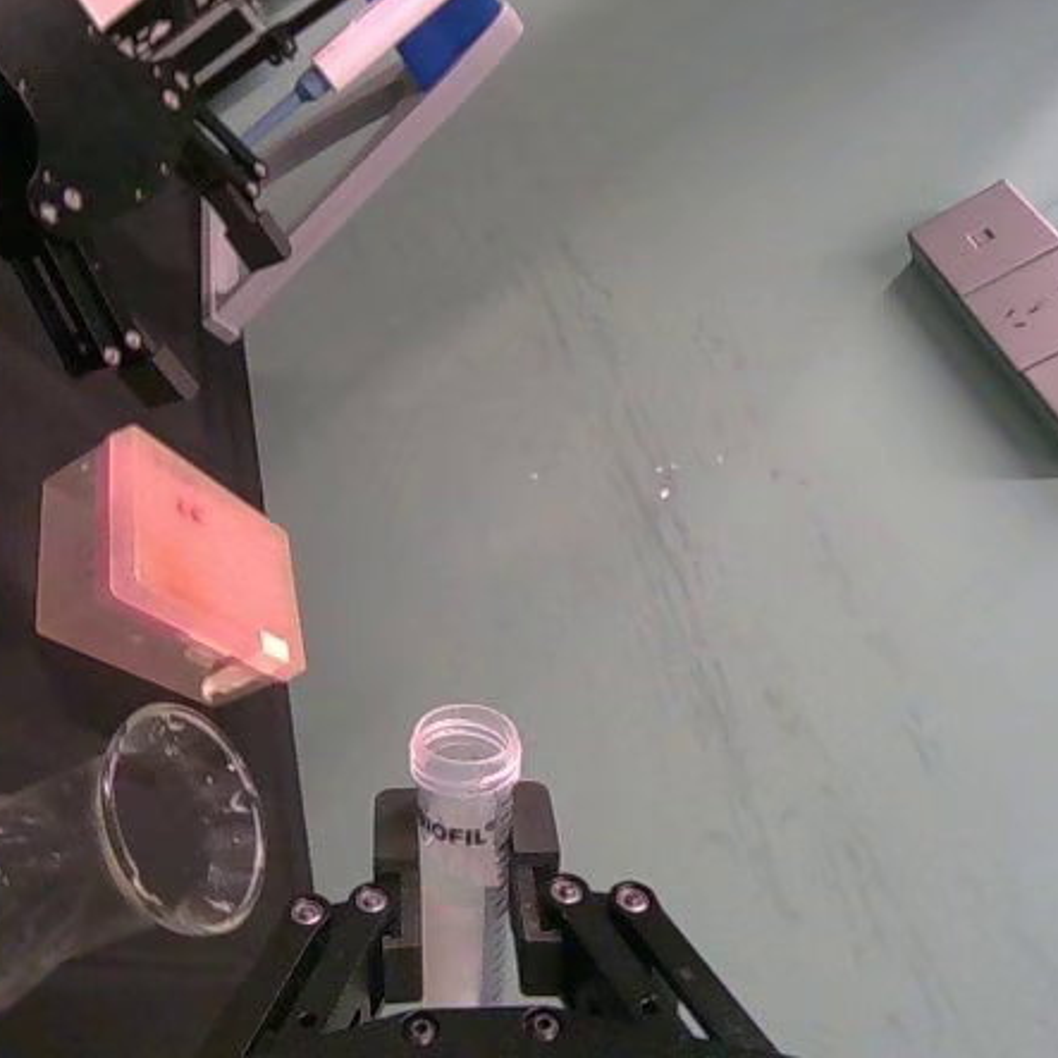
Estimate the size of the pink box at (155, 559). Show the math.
Physical size ≈ 12.6 cm
Edge pixels: (43, 511), (300, 621)
Apparent size = √((300 − 43)² + (621 − 511)²) = 280 px
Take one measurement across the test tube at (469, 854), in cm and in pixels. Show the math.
Physical size ≈ 1.3 cm
Edge pixels: (421, 854), (507, 854)
Apparent size = 507 − 421 = 86 px
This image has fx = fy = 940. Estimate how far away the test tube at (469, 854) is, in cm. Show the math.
Distance from the camera = focal length × physical size ÷ apparent size = 940 × 1.3 ÷ 86 = 14.2 cm
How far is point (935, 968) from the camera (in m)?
0.61
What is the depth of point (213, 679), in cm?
42.8
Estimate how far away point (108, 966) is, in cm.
33.6
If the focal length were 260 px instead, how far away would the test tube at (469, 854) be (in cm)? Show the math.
Distance from the camera = focal length × physical size ÷ apparent size = 260 × 1.3 ÷ 86 = 3.9 cm
